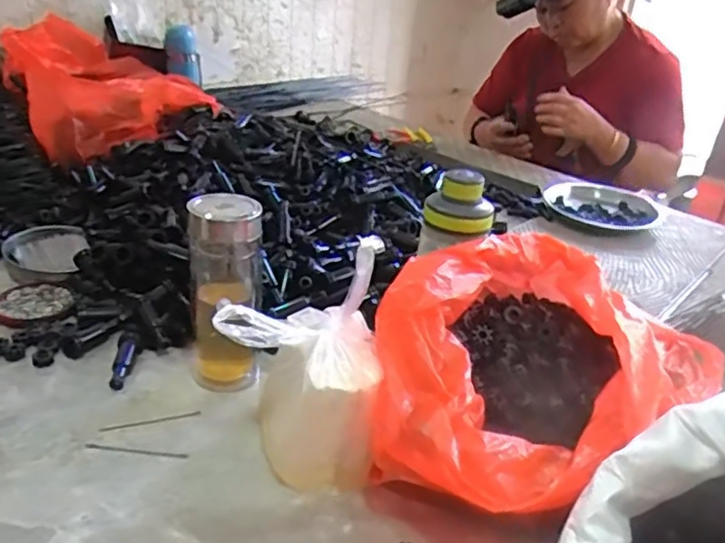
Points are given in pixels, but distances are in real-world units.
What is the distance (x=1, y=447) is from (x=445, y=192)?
45.8cm

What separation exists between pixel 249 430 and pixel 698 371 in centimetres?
38.3

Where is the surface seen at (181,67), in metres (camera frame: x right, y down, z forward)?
(-0.409, -0.459, 1.459)

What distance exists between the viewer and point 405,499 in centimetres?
50.9

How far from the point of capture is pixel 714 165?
2063 mm

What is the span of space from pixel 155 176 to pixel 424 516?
61.0cm

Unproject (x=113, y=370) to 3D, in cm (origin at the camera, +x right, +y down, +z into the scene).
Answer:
(-23.6, 9.4, 60.7)

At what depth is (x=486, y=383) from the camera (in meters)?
0.531

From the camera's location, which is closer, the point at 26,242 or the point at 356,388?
the point at 356,388

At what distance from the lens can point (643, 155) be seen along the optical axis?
1.422m

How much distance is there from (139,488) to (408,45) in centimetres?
188.0

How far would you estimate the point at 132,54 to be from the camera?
1400mm

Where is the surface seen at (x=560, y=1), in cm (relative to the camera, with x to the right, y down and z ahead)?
(43.4, -59.3, 144.6)

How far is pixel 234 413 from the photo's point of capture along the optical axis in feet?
1.932

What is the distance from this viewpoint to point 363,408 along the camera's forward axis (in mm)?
490

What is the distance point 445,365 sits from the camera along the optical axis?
49.4 centimetres

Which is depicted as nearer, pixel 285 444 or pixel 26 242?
pixel 285 444

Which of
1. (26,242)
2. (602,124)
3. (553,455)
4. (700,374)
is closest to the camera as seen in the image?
(553,455)

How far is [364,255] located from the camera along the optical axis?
489 millimetres

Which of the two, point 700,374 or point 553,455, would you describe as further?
point 700,374

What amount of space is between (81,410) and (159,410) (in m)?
0.068

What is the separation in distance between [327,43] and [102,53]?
71.7cm

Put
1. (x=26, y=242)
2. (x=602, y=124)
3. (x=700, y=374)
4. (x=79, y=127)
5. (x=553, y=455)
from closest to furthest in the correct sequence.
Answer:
(x=553, y=455)
(x=700, y=374)
(x=26, y=242)
(x=79, y=127)
(x=602, y=124)
